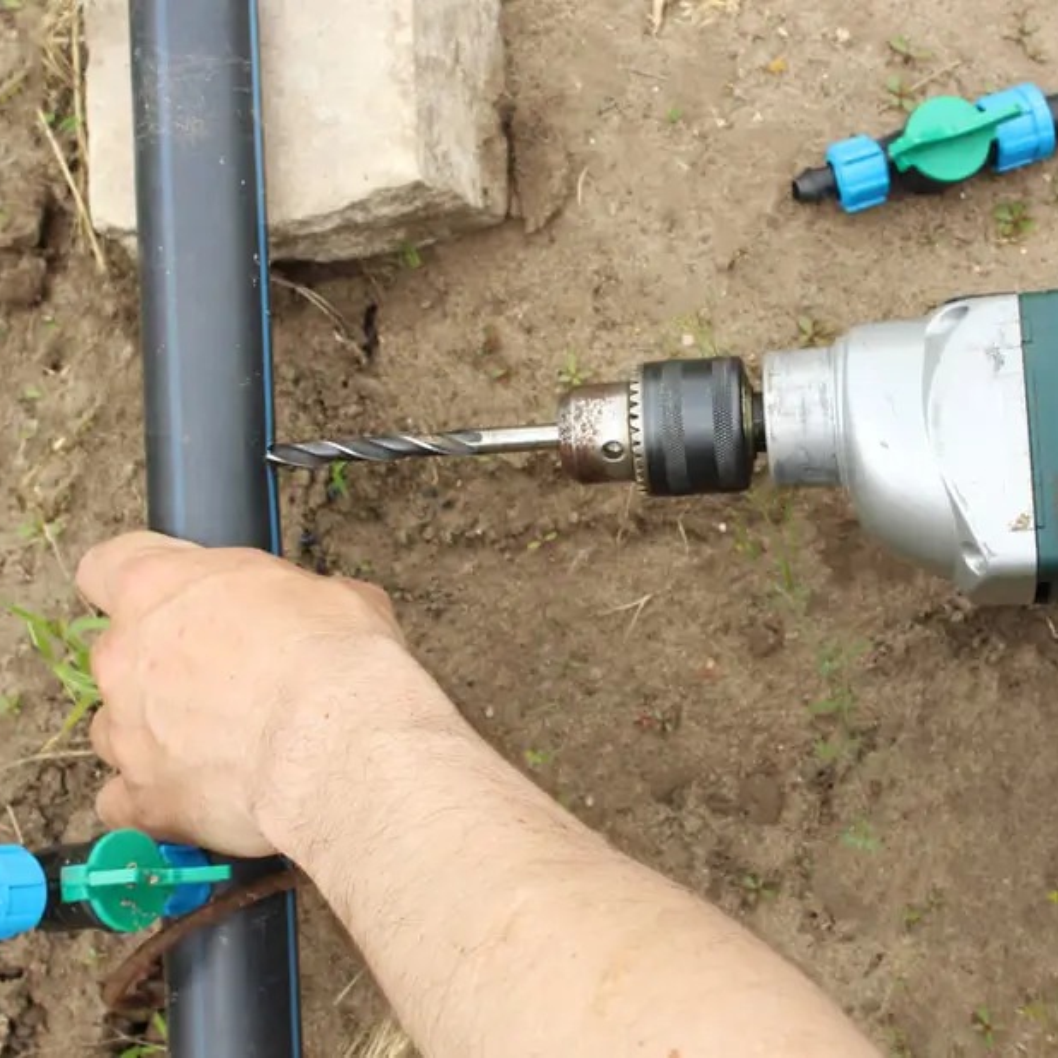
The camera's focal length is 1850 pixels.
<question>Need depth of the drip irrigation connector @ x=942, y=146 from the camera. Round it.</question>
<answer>0.67 meters</answer>
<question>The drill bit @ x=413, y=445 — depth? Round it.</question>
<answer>0.60 meters</answer>
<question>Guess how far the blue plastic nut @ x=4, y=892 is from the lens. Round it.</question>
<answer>0.53 meters</answer>
